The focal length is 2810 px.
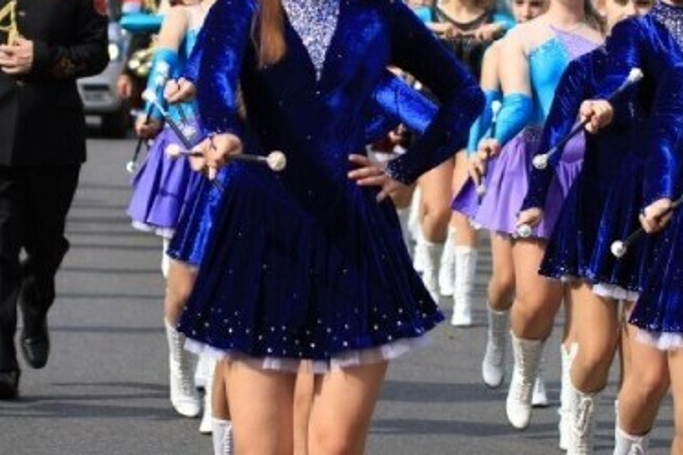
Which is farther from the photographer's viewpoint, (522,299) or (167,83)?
(522,299)

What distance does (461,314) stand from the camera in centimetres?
1567

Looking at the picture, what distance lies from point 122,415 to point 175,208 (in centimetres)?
91

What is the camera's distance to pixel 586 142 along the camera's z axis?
9.53 metres

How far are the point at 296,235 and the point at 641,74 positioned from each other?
1937 millimetres

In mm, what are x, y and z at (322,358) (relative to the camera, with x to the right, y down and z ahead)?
(-47, 317, 6800)

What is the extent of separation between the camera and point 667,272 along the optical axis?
26.7 feet

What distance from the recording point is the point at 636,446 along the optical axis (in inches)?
355

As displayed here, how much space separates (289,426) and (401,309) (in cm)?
40

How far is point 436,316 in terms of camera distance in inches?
277

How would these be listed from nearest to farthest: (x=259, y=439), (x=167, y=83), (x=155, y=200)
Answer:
(x=259, y=439) → (x=167, y=83) → (x=155, y=200)

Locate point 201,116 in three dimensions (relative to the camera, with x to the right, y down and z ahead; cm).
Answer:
(-35, -27, 694)

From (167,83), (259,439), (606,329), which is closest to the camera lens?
(259,439)

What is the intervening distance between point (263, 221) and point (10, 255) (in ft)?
16.4

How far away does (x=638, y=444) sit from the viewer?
355 inches

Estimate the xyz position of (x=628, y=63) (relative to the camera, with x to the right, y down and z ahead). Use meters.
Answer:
(0.87, -0.50, 8.55)

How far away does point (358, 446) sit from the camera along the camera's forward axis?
676 centimetres

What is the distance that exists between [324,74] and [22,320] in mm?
5194

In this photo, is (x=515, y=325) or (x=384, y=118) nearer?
(x=384, y=118)

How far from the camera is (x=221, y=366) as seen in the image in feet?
29.7

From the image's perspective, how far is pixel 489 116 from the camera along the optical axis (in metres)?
11.6

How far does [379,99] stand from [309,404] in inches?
42.8

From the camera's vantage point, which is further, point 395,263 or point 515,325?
point 515,325
